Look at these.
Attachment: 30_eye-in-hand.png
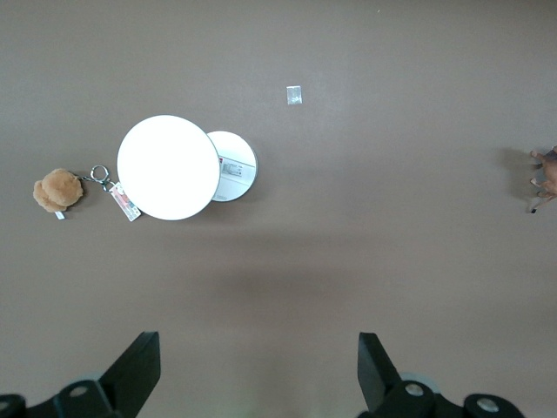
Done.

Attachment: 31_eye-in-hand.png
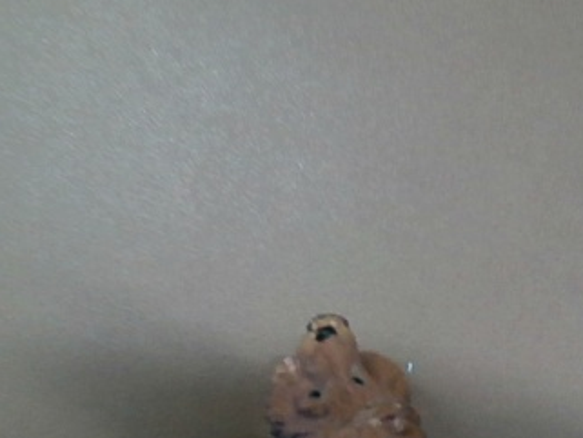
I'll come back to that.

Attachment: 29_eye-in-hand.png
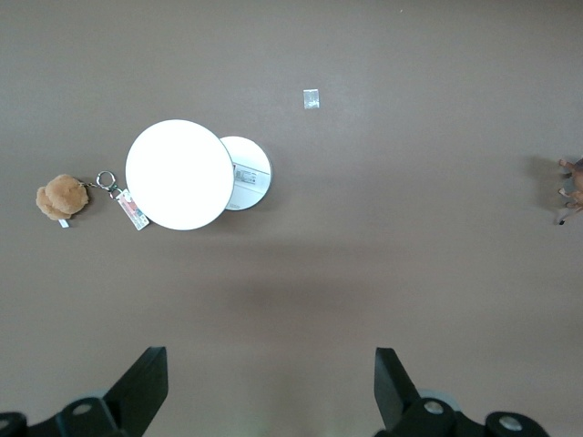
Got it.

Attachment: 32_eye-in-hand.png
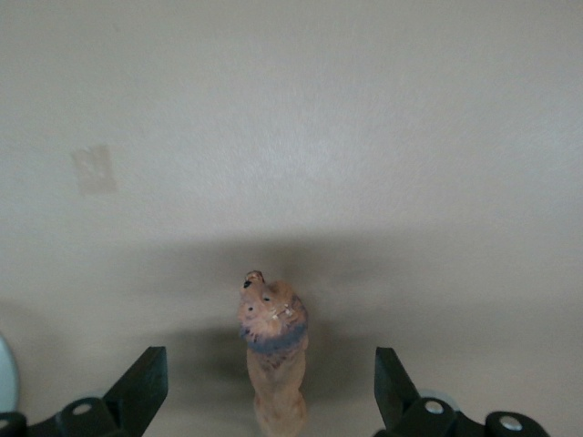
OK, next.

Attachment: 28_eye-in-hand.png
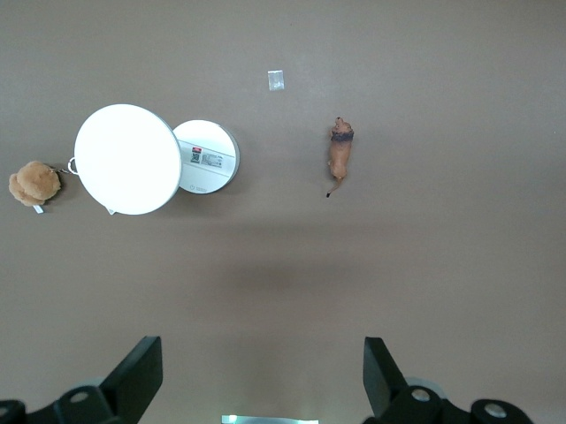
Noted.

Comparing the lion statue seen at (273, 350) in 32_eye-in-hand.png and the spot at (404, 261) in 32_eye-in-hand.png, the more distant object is the spot at (404, 261) in 32_eye-in-hand.png.
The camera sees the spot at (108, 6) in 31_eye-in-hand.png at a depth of 20.1 centimetres.
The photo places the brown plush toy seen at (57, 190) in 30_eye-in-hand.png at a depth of 55.8 centimetres.
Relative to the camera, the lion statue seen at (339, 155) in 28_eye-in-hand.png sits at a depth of 52.7 centimetres.
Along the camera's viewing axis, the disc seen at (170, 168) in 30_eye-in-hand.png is 37.3 centimetres out.
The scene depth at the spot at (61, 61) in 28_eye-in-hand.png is 55.2 centimetres.
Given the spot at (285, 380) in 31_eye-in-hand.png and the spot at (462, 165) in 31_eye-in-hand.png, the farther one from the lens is the spot at (462, 165) in 31_eye-in-hand.png.
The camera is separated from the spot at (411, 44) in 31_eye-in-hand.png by 20.1 centimetres.
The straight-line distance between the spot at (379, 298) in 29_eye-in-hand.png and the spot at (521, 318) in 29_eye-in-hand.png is 26.1 centimetres.
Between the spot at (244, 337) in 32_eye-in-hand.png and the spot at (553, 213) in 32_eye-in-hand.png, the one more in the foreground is the spot at (244, 337) in 32_eye-in-hand.png.
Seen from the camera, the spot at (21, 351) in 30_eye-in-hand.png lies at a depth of 65.4 centimetres.
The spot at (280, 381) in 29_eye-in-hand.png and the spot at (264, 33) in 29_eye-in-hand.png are 60.5 centimetres apart.
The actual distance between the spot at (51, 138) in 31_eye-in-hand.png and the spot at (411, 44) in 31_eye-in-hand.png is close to 10.2 centimetres.
